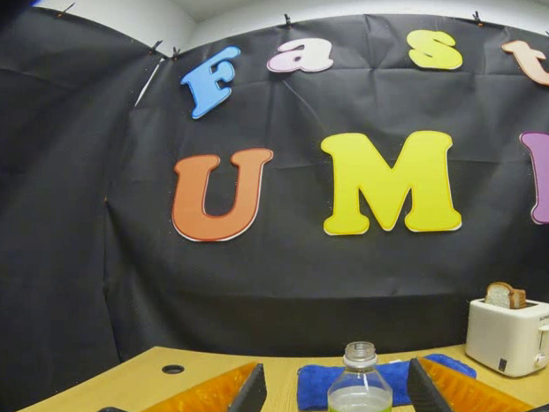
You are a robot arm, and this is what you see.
How far back from the lens is the point at (x=232, y=283)?
Answer: 0.599m
How far back from the lens is the point at (x=538, y=232)?
Answer: 0.439m
How far back from the lens is the point at (x=205, y=122)?
Answer: 0.784m
How far back from the lens is the point at (x=294, y=173)?
Answer: 0.641m
